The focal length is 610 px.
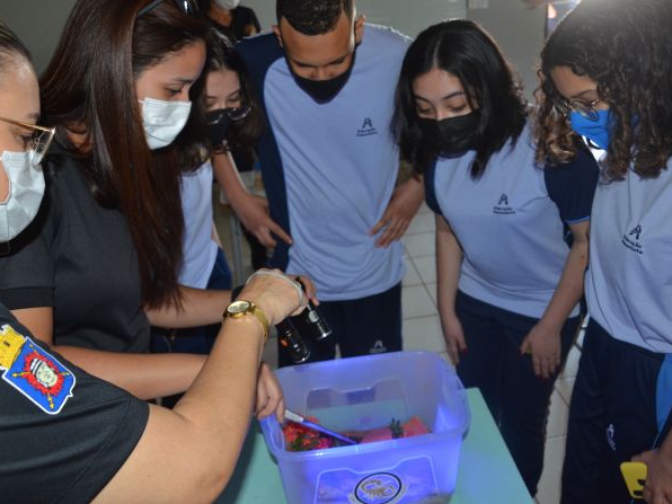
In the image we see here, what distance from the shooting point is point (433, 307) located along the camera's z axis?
3.37 meters

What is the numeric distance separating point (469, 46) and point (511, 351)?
0.88 metres

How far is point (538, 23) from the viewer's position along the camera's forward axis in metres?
5.07

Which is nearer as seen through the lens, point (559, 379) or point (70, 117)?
point (70, 117)

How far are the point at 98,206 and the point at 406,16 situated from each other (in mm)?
4649

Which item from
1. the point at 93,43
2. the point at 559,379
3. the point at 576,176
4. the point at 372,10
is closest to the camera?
the point at 93,43

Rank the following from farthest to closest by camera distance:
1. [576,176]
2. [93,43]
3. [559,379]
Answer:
[559,379] > [576,176] > [93,43]

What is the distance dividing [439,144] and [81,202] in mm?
936

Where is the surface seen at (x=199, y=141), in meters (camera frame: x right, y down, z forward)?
(-0.40, -0.33, 1.79)

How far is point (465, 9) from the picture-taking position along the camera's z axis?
17.7ft

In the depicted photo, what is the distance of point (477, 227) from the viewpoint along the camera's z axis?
1.69m

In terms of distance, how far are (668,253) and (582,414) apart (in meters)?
0.54

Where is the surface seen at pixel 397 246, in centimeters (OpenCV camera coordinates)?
(20, -2, 204)

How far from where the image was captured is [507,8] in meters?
5.10

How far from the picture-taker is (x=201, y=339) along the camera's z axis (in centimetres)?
193

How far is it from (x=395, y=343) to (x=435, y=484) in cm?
98

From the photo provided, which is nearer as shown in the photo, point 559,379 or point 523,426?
point 523,426

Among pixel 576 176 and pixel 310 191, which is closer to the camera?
pixel 576 176

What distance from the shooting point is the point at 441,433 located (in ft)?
3.54

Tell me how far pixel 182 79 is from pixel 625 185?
101 centimetres

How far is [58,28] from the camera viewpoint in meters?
5.20

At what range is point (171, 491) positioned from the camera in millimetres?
786

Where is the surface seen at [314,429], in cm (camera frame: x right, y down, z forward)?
(-5, 36, 126)
